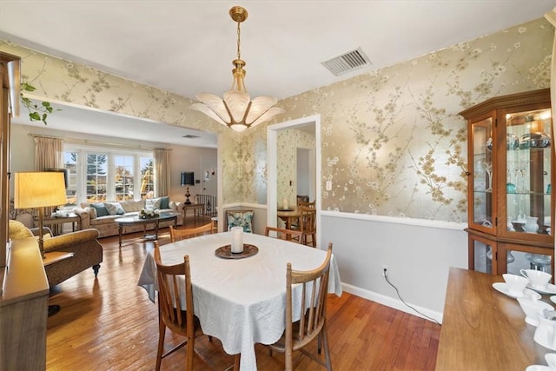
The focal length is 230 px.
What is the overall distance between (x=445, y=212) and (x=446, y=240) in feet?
0.82

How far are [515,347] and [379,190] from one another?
1.79 metres

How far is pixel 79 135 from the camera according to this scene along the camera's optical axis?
5.77m

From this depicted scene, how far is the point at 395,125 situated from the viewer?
7.72ft

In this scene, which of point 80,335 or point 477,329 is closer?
point 477,329

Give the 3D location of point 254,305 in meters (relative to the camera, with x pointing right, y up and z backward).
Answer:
(-0.11, -0.56, -1.08)

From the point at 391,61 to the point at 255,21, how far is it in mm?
1422

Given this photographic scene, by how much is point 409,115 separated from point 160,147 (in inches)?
274

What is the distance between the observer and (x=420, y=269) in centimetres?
224

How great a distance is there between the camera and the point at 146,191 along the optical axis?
7.03m

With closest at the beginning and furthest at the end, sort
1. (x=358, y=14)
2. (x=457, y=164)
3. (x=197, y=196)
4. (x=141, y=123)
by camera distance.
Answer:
1. (x=358, y=14)
2. (x=457, y=164)
3. (x=141, y=123)
4. (x=197, y=196)

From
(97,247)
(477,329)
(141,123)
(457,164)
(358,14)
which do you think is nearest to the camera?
(477,329)

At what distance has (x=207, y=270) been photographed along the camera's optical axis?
1449 mm

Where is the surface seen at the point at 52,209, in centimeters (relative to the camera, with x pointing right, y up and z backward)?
(-494, -53, -511)

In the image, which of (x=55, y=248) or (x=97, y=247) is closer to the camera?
(x=55, y=248)

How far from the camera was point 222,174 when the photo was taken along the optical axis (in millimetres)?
3666

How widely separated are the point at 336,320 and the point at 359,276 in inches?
24.5

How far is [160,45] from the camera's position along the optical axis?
205 centimetres

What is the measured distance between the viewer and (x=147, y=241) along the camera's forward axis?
4.90 m

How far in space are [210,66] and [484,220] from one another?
277cm

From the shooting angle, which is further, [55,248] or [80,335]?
[55,248]

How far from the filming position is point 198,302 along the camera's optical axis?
126cm

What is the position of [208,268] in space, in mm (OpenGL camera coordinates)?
(-441, -527, -1491)
